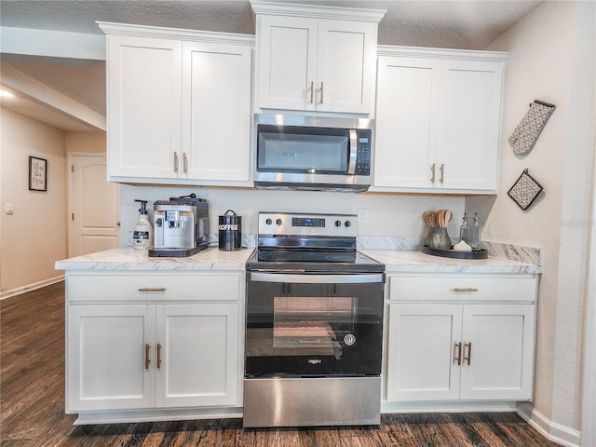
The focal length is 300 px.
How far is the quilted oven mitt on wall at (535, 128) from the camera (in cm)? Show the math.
Opposite edges: (545, 102), (515, 156)
Physical span ≈ 36.1 cm
Span in pixels = √((545 − 515)² + (156 − 102)²) = 62 px
Depth = focal length × physical span ÷ span in pixels = 300 × 36.1 ÷ 62 = 174.7 cm
